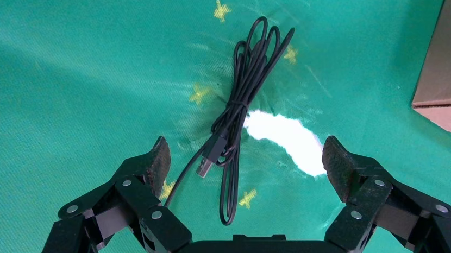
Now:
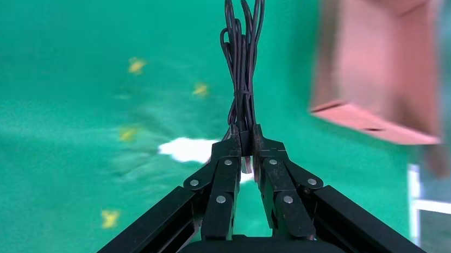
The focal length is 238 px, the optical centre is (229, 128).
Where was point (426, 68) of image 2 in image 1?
out of view
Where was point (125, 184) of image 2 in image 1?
[189, 153]
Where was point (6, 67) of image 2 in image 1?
out of view
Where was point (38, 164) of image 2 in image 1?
[98, 112]
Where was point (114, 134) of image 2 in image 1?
[185, 92]
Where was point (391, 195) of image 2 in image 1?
out of view
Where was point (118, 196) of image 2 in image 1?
[179, 166]
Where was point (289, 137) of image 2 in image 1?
[383, 132]
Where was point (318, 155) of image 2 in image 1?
[412, 160]
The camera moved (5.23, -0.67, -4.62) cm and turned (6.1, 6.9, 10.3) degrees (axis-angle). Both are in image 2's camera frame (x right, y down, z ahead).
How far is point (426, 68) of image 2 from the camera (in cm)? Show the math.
In image 1: out of view, so can't triangulate
Depth by eye ≈ 35.4 cm
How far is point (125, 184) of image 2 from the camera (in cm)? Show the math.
In image 1: (189, 153)
Lens distortion: small
Corrected for the turn = (189, 153) rotated by (-6.1, -6.9, -10.3) degrees = (166, 190)
Parallax in x = 166 − 125 = 41 px
Pixels from centre = 166 − 229 = -63 px
Depth = (focal length × move right − pixels from centre × move ahead) / parallax = (238 × 5.23 − (-63) × (-4.62)) / 41 = (1244.74 − 291.06) / 41 = 953.68 / 41 = 23.3 cm
